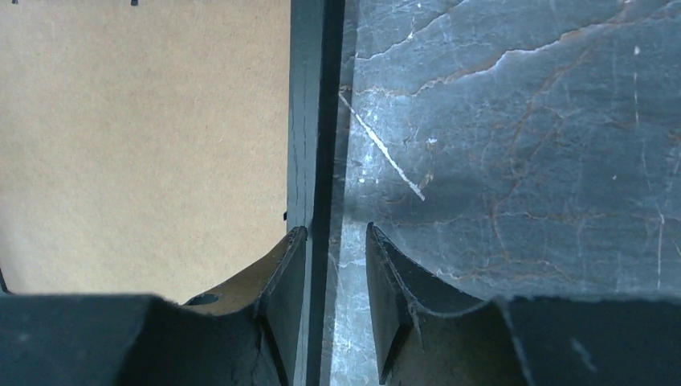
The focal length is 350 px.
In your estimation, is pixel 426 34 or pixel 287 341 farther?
pixel 426 34

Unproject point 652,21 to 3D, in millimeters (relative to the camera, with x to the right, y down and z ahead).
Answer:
(87, -48, 96)

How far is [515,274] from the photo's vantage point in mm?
134

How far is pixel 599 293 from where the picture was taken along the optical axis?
0.122 m

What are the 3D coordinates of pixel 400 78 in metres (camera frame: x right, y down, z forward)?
(0.024, -0.044, 0.132)

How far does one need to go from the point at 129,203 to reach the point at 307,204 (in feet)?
0.473

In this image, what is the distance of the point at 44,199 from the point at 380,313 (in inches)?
12.72

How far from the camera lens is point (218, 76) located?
16.3cm

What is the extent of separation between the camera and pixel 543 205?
4.80 inches

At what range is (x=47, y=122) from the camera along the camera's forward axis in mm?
249

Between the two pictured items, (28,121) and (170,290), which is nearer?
(170,290)

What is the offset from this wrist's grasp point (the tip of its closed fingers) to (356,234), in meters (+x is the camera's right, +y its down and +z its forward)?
(0.010, 0.002, 0.013)

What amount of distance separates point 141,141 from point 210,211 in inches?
2.41

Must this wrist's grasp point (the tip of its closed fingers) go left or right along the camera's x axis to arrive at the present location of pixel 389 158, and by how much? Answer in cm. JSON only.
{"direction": "right", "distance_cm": 2.2}

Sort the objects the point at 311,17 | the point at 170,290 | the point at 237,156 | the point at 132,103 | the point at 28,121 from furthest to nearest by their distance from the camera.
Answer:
the point at 28,121, the point at 170,290, the point at 132,103, the point at 237,156, the point at 311,17

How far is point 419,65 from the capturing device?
12.8 centimetres

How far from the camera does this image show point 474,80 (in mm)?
121

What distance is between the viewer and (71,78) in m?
0.218

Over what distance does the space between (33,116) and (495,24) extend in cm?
31.3

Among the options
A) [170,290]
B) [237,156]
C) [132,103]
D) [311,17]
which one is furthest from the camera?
[170,290]

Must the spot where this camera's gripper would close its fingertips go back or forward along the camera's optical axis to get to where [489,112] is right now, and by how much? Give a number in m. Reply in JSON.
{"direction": "back", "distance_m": 0.028}

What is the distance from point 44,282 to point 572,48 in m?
0.460

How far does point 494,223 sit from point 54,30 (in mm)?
271

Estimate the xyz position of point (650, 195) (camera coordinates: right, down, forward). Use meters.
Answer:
(0.097, 0.000, 0.107)

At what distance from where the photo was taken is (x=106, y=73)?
200 mm

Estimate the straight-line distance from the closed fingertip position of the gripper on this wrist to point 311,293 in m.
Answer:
0.045

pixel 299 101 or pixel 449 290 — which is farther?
pixel 299 101
